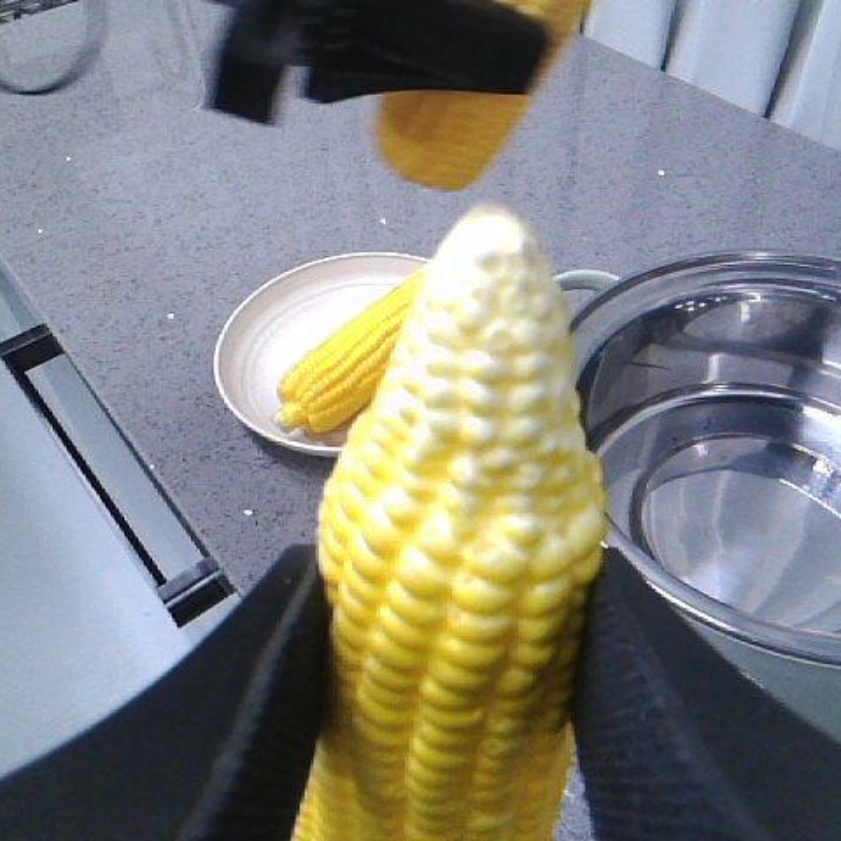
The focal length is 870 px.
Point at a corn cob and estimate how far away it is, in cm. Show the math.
Position in the image: (463, 515)
Opposite edges: (320, 518), (599, 539)
Apparent size = √((599 - 320)² + (539 - 518)²) = 280 px
Real size ≈ 3.4 cm
Distance = focal length · real size / apparent size = 870 · 3.4 / 280 = 10.6 cm
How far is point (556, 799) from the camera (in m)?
0.12
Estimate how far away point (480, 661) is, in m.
0.10
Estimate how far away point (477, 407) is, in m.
0.09
